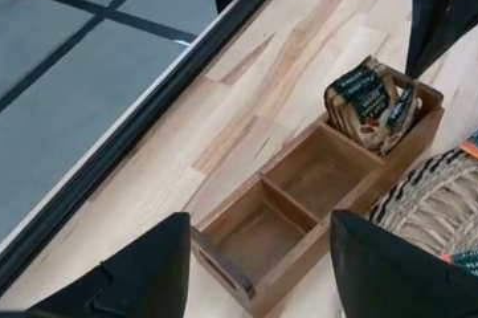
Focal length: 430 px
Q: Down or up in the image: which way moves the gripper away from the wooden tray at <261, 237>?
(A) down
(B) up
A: (B)
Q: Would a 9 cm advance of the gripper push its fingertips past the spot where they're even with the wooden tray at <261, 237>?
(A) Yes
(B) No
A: (B)
